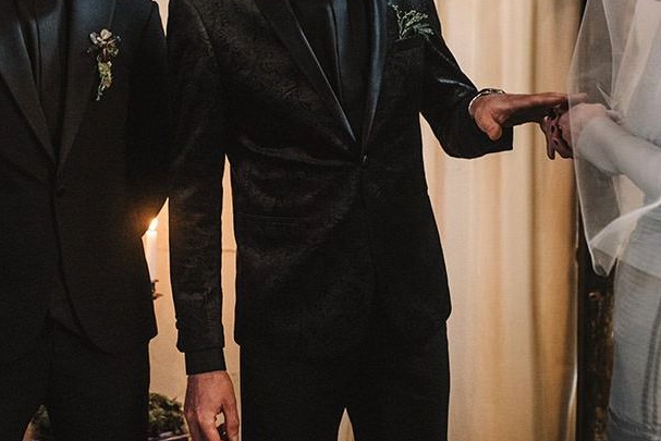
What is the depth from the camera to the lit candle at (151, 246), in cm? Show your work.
Opposite edges: (152, 219), (151, 283)
Real span across the view ≈ 19.7 cm
Span in pixels = √((152 − 151)² + (283 − 219)²) = 64 px
Focal length ≈ 1110 px
Distance from the camera = focal length × real span / span in pixels = 1110 × 19.7 / 64 = 341.7 cm
